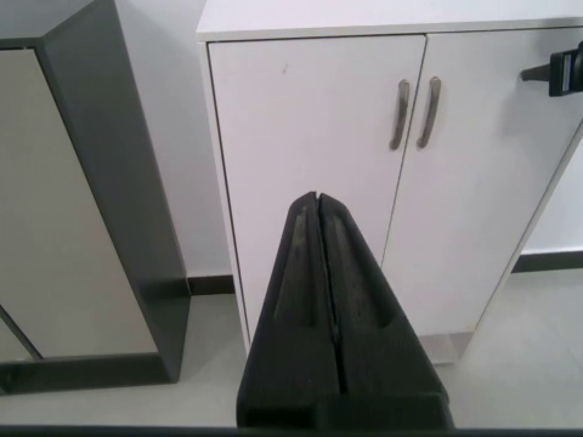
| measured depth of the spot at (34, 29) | 42.9 centimetres |
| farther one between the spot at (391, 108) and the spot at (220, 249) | the spot at (220, 249) |
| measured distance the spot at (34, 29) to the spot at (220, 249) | 59.4 centimetres |
